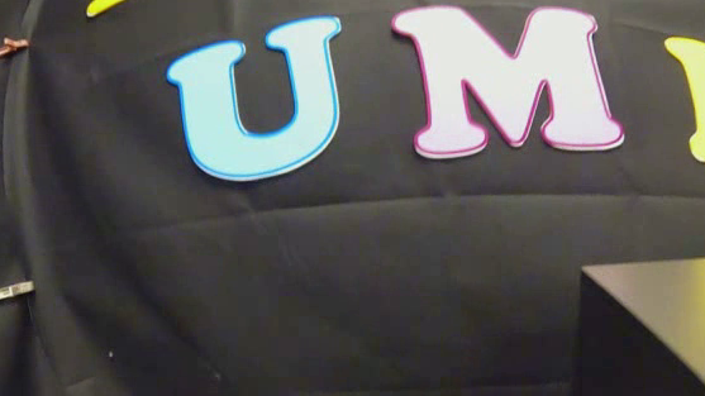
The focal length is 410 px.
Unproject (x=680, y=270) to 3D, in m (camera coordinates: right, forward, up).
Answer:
(0.256, 0.248, -0.044)

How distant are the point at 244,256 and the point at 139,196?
0.262 metres

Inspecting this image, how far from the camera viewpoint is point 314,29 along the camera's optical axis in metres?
0.679

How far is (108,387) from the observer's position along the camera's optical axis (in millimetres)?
773

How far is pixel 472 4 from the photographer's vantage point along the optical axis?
634 millimetres

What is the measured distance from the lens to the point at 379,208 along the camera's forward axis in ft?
2.157

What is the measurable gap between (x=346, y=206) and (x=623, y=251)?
469 millimetres

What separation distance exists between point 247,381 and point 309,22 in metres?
0.774

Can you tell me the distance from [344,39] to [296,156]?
0.814 feet

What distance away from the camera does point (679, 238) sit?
560 mm

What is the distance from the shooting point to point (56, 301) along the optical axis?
76.7 centimetres

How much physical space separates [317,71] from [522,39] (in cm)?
34.3

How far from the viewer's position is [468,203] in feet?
2.077

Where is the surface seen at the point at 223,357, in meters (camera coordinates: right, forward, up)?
(-0.254, 0.710, -0.336)

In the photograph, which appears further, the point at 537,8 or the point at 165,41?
the point at 165,41

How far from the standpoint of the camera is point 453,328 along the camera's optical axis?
2.084ft

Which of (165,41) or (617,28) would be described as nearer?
(617,28)

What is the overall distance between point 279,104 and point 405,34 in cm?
24.9

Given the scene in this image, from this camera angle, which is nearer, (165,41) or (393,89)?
(393,89)

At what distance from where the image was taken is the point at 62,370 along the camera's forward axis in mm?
741

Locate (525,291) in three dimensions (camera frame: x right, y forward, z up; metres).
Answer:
(0.281, 0.614, -0.162)
